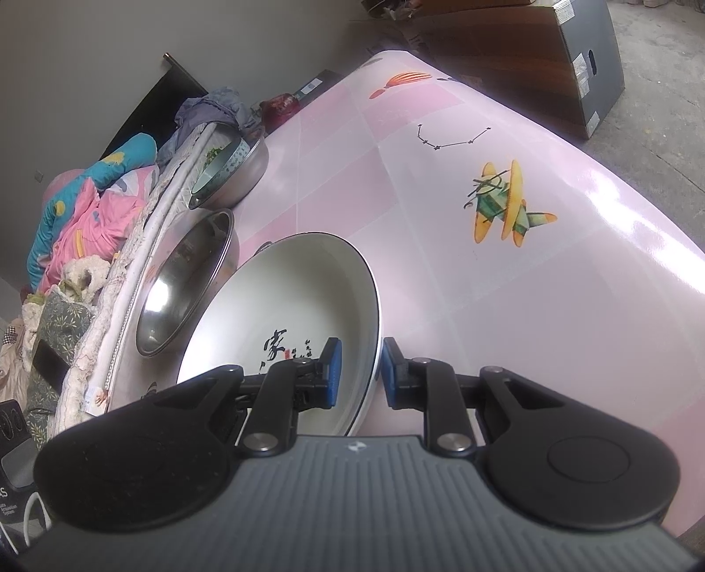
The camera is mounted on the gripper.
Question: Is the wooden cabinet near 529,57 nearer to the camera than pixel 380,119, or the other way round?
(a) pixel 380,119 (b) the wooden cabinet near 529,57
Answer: (a)

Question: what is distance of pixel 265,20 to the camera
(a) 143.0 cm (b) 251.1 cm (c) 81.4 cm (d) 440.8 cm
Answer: (a)

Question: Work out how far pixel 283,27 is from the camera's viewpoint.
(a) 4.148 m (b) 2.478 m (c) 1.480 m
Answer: (c)

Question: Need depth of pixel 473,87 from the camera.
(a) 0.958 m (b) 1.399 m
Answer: (a)

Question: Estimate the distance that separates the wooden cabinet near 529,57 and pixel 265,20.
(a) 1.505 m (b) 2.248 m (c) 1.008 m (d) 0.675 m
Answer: (a)

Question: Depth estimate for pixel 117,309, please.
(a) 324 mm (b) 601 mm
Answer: (b)

